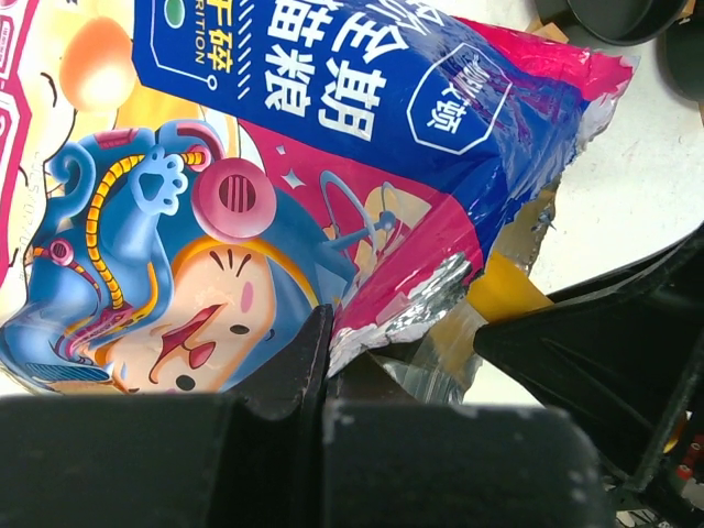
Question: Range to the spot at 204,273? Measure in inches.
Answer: 6.0in.

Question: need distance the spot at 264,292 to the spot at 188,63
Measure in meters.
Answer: 0.080m.

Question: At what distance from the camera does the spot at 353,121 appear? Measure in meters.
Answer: 0.127m.

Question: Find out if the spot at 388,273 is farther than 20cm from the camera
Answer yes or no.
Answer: No.

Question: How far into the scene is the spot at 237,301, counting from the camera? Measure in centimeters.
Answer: 15.3cm.

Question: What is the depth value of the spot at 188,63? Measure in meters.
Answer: 0.141m.

